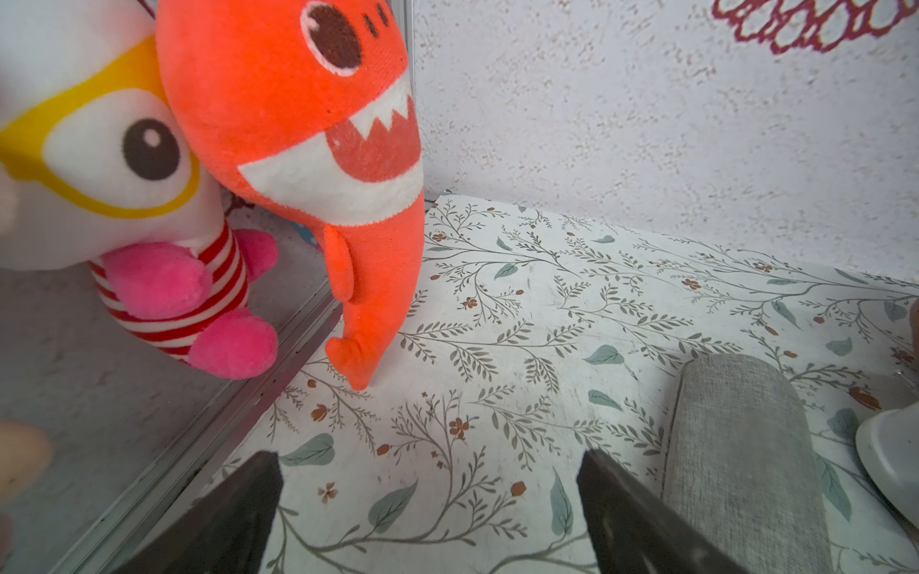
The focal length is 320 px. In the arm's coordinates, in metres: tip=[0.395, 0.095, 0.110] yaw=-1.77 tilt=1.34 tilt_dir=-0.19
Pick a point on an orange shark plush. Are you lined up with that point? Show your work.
Orange shark plush: at (285, 76)
Where the gripper would land if lowered vertically: (440, 558)
Error right in the image ≈ -0.051 m
Error up in the image ≈ 0.088 m
Image right, in the arm's axes = (cos(yaw), sin(yaw)) = (cos(-1.77), sin(-1.77)) = (-0.198, -0.980)
Image up, in the arm's axes = (-sin(yaw), cos(yaw)) = (0.980, -0.198)
Move = error right × image right + error up × image up = -0.051 × (-0.198, -0.980) + 0.088 × (0.980, -0.198) = (0.096, 0.033) m
Goal = tip + move = (0.395, 0.095) + (0.096, 0.033) = (0.491, 0.128) m
Length of the move = √(0.096² + 0.033²) = 0.102 m
Lined up (within 0.02 m)? 0.102 ≥ 0.02, so no
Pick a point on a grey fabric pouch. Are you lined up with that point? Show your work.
Grey fabric pouch: at (742, 481)
Where the gripper would land if lowered vertically: (440, 558)
Error right in the image ≈ 0.148 m
Error up in the image ≈ 0.022 m
Image right, in the arm's axes = (cos(yaw), sin(yaw)) = (cos(-1.77), sin(-1.77)) = (-0.198, -0.980)
Image up, in the arm's axes = (-sin(yaw), cos(yaw)) = (0.980, -0.198)
Move = error right × image right + error up × image up = 0.148 × (-0.198, -0.980) + 0.022 × (0.980, -0.198) = (-0.008, -0.149) m
Goal = tip + move = (0.395, 0.095) + (-0.008, -0.149) = (0.387, -0.054) m
Length of the move = √((-0.008)² + (-0.149)²) = 0.149 m
Lined up (within 0.02 m)? 0.149 ≥ 0.02, so no
